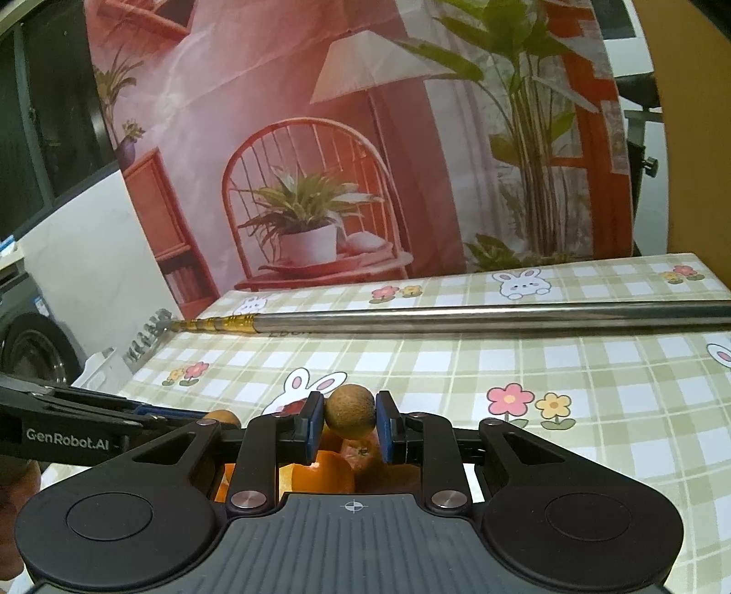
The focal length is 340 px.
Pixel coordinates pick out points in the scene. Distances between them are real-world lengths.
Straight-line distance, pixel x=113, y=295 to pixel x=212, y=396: 125.4 centimetres.
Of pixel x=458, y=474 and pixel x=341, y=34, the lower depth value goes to pixel x=458, y=474.
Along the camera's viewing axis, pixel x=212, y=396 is 40.6 centimetres out.
